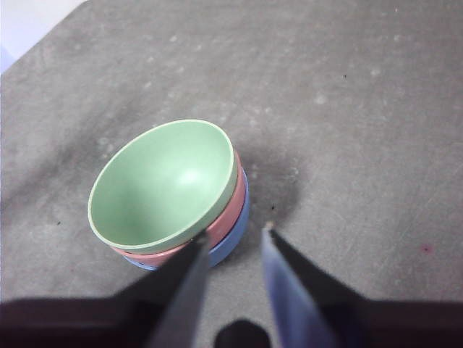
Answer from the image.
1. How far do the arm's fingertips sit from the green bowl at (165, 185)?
Approx. 262 mm.
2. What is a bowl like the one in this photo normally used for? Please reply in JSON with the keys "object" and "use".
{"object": "bowl", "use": "holding or serving food"}
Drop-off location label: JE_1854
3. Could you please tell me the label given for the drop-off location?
JE_1854
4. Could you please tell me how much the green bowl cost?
Sorry, the photo can't show its price.
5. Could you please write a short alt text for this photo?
Nested bowls sit tilted on a grey surface, with a gripper's dark, blurry parts at the bottom edge.
